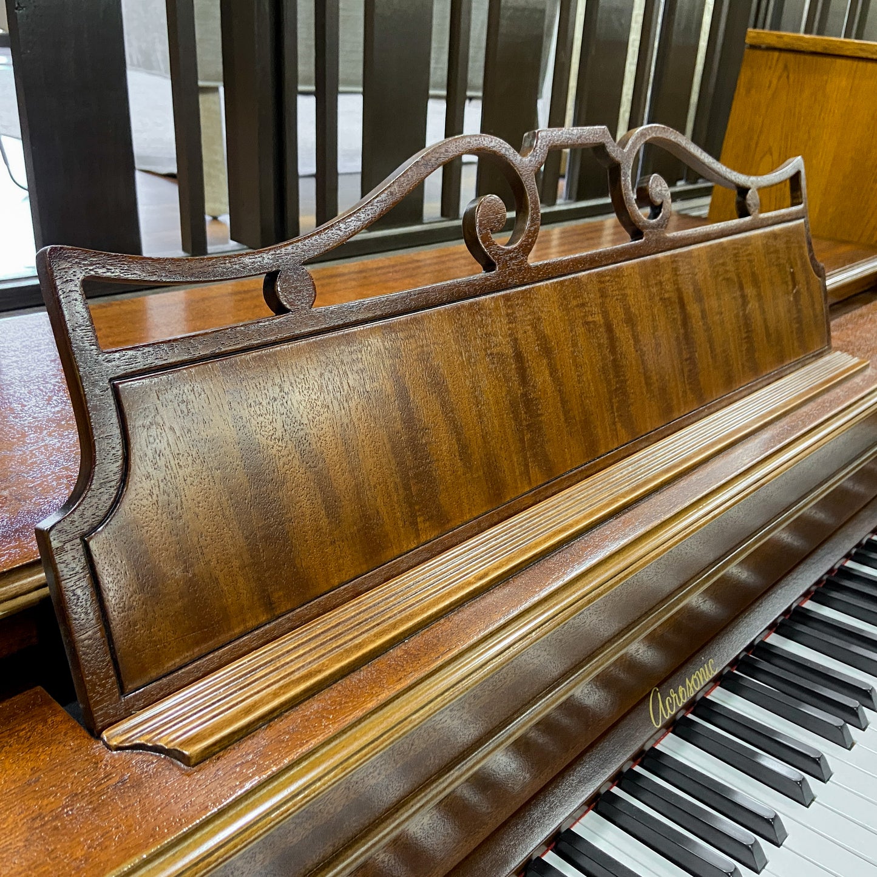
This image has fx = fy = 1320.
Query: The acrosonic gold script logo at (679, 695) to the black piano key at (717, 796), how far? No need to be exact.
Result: About 6cm
